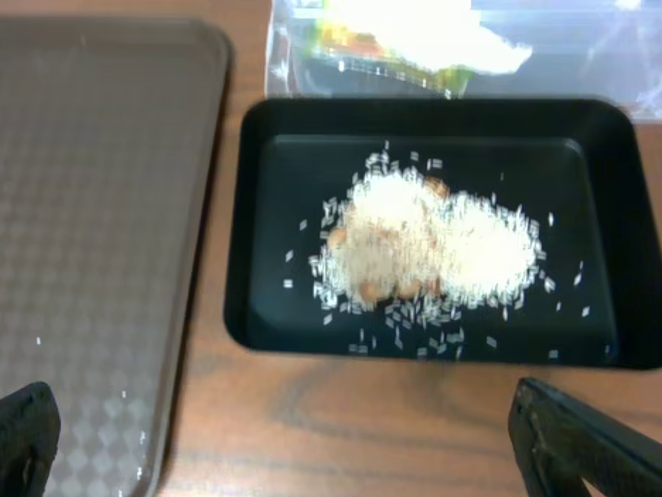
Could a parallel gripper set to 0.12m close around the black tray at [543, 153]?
no
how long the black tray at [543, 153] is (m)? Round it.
about 0.28m
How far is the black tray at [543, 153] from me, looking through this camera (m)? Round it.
about 0.35m
